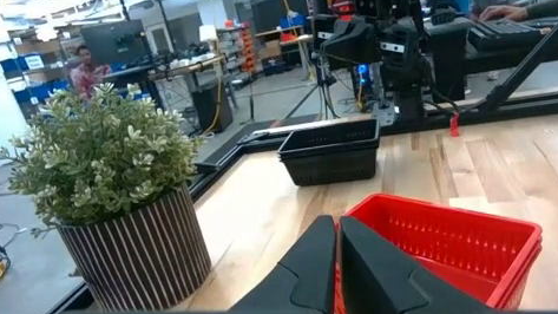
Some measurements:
Prompt: Q: distance between the surface at (x=168, y=296) and the surface at (x=54, y=151)? Use cm.
Response: 18.4 centimetres

Prompt: How far is the surface at (x=244, y=56) away from the surface at (x=224, y=227)? Use cm.
Response: 396.6 centimetres

Prompt: The surface at (x=54, y=151) vs the surface at (x=181, y=240), which is nearer the lens?
Response: the surface at (x=54, y=151)

